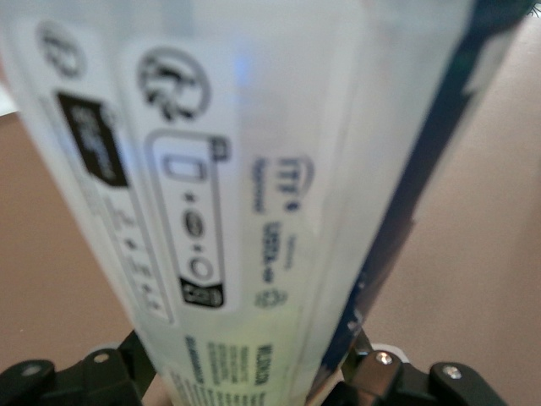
Q: From this vantage point, how far off is the point at (80, 306)? Tell me briefly.
A: Around 211 millimeters.
Q: i need the depth for the can near (254, 169)
Tell me briefly.
A: Maybe 57 millimeters.
Q: Give me the range from the camera to the point at (98, 264). Tell me briefly.
A: The depth is 236 millimeters.
